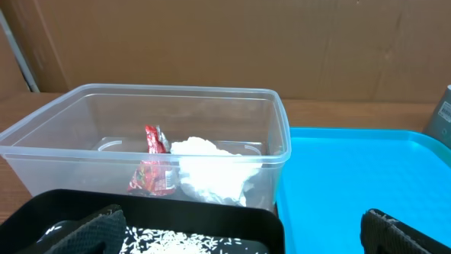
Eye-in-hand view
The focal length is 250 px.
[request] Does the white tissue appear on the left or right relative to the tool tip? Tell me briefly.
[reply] From what I can see, left.
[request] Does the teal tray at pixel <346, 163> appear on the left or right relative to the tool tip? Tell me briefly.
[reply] From what I can see, right.
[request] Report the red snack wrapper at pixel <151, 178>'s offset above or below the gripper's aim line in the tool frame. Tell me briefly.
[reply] Go 8.6 cm down.
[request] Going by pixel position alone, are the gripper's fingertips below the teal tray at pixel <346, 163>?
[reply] Yes.
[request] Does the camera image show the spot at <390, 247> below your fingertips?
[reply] Yes.
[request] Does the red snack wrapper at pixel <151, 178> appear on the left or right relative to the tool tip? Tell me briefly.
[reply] From what I can see, left.
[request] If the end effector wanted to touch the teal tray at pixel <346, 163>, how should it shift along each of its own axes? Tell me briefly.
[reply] Shift 16.3 cm right, 14.9 cm down and 26.3 cm forward.
